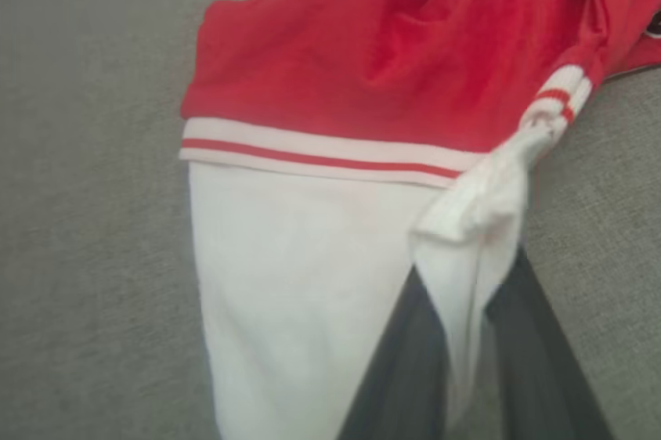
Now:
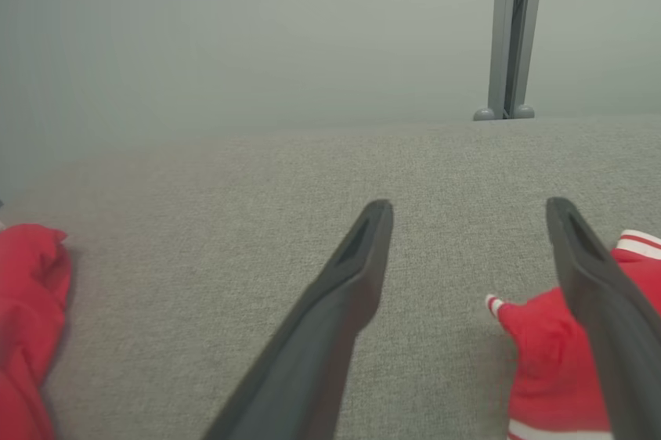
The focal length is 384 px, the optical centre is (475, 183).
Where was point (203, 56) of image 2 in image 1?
out of view
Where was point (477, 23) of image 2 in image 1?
out of view
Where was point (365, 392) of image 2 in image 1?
[138, 141]
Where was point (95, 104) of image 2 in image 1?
out of view
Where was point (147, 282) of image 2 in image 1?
out of view
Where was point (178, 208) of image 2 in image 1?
out of view
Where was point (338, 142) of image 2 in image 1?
out of view
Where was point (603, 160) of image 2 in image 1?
out of view
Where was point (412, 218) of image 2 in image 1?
out of view
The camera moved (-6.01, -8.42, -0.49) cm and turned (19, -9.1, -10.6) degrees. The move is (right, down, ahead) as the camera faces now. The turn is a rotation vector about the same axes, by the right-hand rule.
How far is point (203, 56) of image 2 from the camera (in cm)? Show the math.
Match in image 1: out of view, so can't triangulate
Depth by eye: about 59.6 cm
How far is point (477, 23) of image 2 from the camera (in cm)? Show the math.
Match in image 1: out of view, so can't triangulate
Depth by eye: about 61.6 cm
